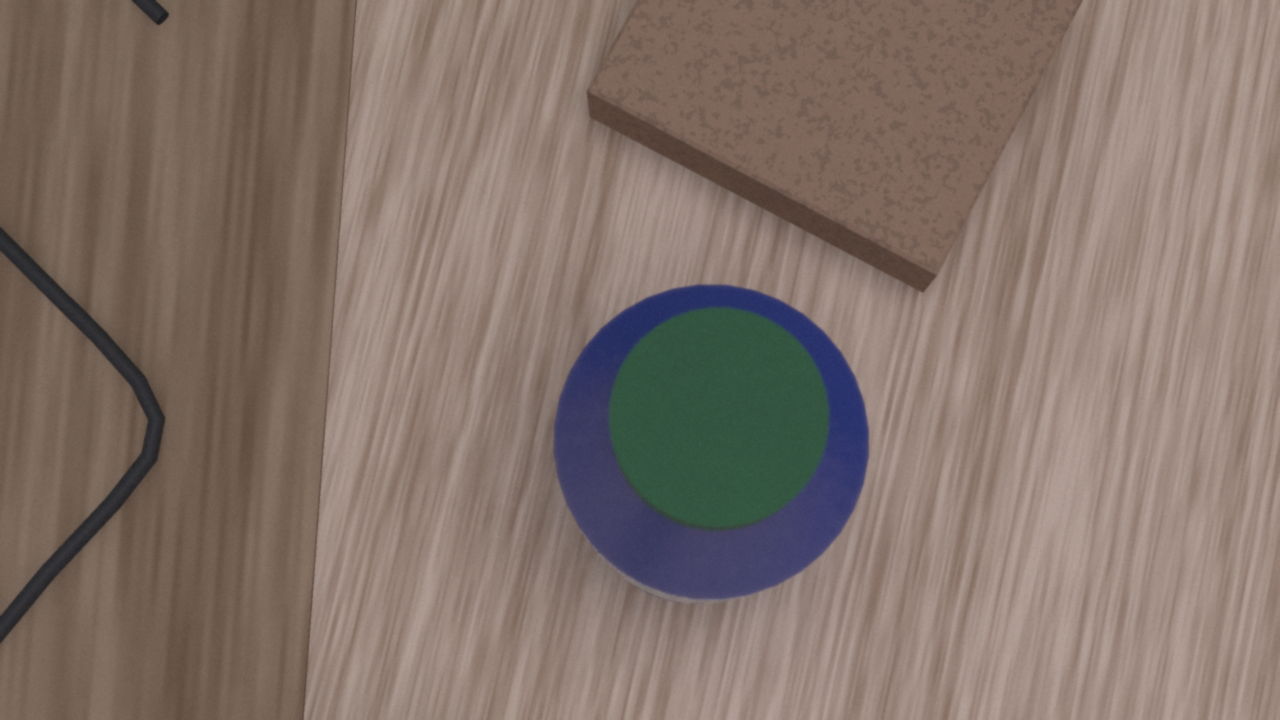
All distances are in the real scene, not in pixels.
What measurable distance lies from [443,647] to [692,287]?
111mm

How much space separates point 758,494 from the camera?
0.923ft

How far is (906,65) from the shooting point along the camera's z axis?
1.277 ft

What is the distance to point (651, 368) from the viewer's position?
11.16 inches

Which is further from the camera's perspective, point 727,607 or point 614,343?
point 727,607

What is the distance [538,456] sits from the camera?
0.40 m

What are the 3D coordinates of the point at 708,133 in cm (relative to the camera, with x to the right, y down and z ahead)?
(1.3, -4.2, 38.8)

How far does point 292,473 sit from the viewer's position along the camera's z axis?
1.314 ft

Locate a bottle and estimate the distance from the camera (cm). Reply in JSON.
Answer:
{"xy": [710, 443], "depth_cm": 28.2}

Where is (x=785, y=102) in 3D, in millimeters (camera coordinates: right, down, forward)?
(27, -48, 389)

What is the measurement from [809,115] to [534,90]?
0.06 metres

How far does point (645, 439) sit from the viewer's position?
0.28 m

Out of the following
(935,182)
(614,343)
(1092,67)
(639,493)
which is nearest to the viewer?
(639,493)

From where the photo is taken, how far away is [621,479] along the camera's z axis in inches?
11.80

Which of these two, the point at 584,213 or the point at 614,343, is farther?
the point at 584,213

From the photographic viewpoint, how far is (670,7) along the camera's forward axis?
391mm

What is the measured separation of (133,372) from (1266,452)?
0.22 metres

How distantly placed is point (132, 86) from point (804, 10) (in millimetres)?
133
